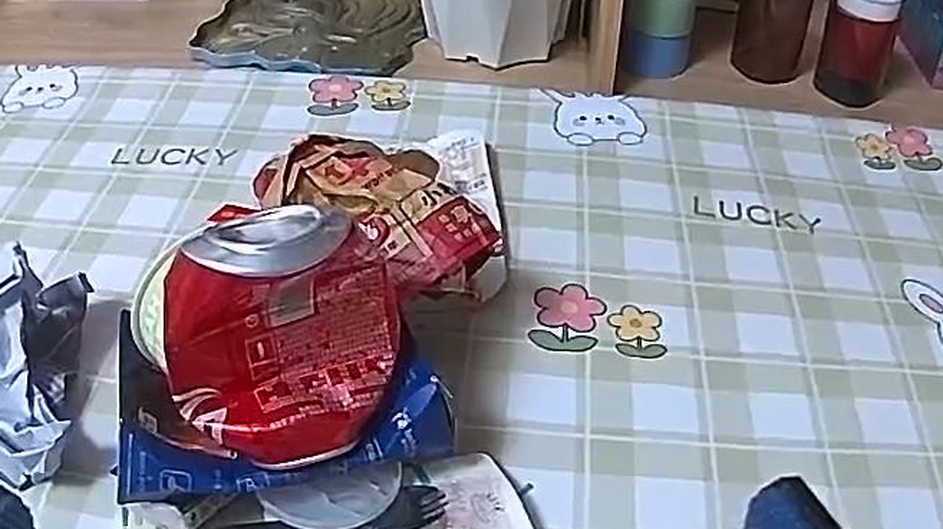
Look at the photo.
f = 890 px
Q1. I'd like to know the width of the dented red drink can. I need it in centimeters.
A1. 10.4 centimetres.

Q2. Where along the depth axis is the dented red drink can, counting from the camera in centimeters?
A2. 35.0 centimetres.

